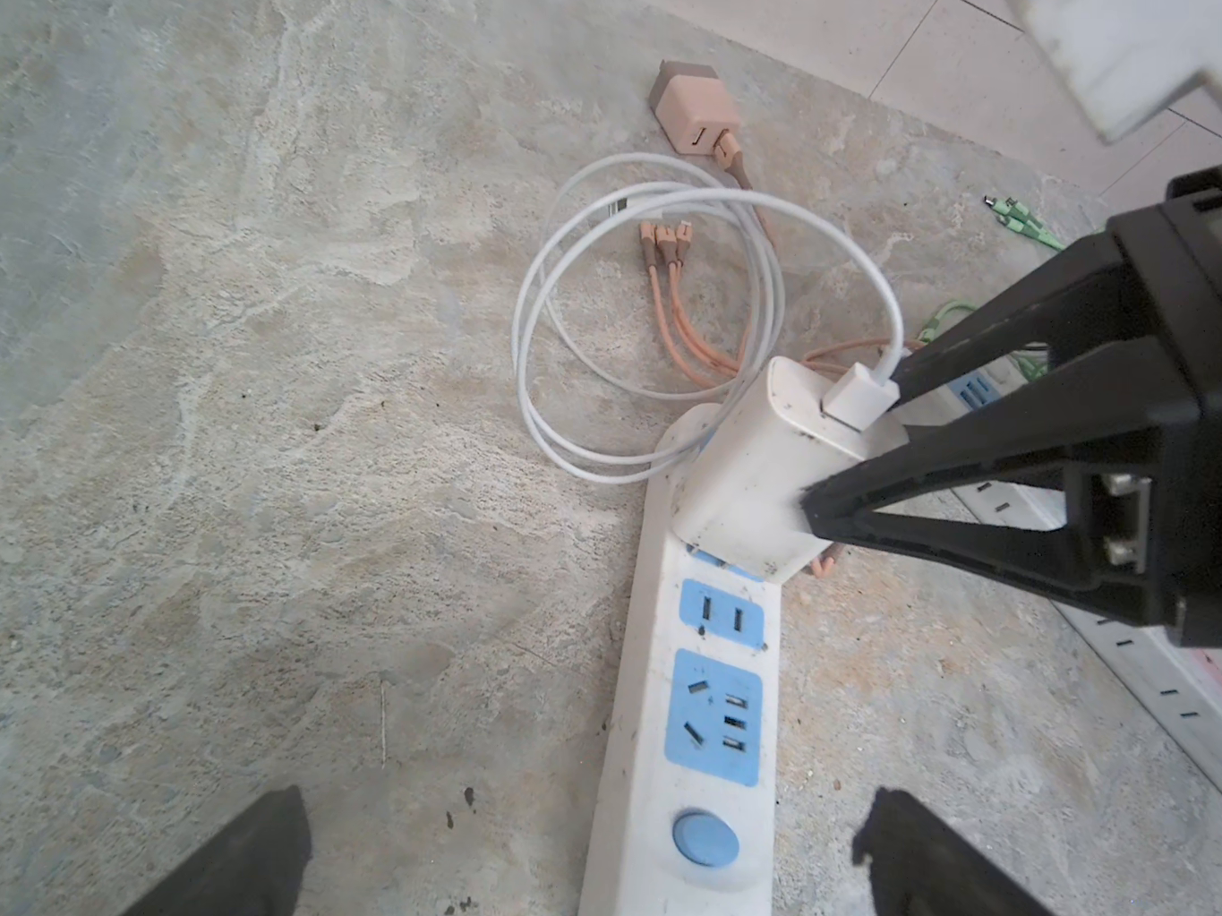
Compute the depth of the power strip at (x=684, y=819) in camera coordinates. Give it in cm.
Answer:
The depth is 18 centimeters.
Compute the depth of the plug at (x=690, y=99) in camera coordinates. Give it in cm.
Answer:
The depth is 36 centimeters.
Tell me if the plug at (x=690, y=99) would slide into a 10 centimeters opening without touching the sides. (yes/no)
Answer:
Yes.
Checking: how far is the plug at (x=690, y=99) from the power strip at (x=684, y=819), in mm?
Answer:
~361 millimeters
